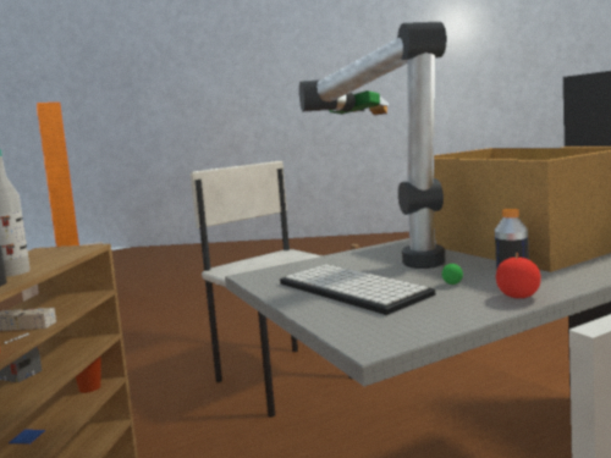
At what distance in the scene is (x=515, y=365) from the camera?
2.157m

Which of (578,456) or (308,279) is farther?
(308,279)

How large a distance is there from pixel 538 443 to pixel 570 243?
0.851 meters

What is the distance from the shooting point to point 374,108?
1404 millimetres

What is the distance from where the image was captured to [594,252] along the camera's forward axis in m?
1.133

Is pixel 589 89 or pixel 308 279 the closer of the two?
pixel 308 279

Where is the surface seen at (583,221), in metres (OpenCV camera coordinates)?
(0.570, -0.015, 1.103)

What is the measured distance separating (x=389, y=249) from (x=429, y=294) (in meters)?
0.390

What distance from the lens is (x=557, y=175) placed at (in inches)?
41.18

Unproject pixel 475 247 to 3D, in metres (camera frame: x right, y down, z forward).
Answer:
(0.385, 0.041, 1.229)

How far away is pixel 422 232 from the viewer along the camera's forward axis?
1.172 meters

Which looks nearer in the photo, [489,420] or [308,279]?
[308,279]

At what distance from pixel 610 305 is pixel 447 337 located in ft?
3.738

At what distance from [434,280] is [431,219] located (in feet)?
0.500

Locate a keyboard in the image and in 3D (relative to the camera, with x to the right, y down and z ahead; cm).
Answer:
(358, 288), at (9.8, 10.9, 101.7)

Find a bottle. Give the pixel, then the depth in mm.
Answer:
[511, 237], 1032 mm

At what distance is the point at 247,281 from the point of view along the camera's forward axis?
3.919 feet

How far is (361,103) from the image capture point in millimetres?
1319

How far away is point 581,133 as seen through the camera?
1656 mm
